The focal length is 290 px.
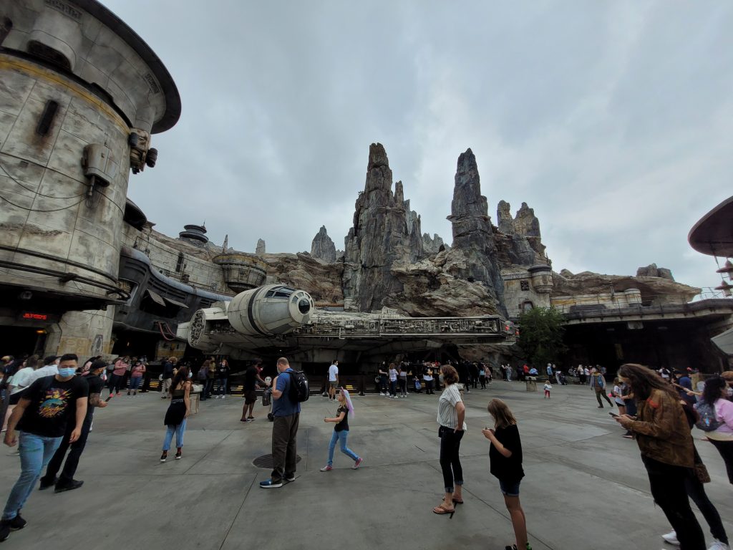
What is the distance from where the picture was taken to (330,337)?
755 inches

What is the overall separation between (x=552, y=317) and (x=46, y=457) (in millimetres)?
41231

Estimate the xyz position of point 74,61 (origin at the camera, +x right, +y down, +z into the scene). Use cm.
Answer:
(-1781, -1305, 1800)

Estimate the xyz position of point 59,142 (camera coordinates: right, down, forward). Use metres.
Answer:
(-17.12, -7.41, 16.45)

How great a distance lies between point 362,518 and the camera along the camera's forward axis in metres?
3.61

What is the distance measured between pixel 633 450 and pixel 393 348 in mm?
16290

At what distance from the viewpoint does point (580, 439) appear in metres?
7.48

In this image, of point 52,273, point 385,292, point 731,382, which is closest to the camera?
point 731,382

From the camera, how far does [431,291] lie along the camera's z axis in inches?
1586

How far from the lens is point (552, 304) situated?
5072cm

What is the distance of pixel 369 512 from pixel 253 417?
7362mm

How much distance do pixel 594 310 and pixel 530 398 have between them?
28064 millimetres

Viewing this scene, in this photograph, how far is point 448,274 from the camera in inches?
1580

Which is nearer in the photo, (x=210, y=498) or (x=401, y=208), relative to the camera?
(x=210, y=498)

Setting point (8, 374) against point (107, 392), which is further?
point (107, 392)

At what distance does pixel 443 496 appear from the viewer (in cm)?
421

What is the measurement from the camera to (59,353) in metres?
16.0

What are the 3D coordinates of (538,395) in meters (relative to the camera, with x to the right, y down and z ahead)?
(10.40, 7.29, 17.81)

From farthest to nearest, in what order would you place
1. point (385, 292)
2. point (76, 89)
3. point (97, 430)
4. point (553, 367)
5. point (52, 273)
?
point (385, 292)
point (553, 367)
point (76, 89)
point (52, 273)
point (97, 430)

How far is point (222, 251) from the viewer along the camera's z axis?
2304 inches

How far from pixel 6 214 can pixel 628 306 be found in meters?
58.9

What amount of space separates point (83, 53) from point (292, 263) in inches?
1754

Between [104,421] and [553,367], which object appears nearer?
[104,421]
